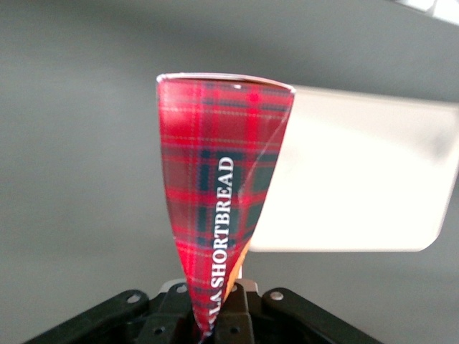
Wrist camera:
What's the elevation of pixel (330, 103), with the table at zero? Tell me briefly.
Pixel (330, 103) is 0.000 m above the table.
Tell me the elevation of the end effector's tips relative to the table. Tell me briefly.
To bring its tips level with the table, the hand must descend 0.275 m.
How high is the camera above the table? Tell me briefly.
The camera is 0.419 m above the table.
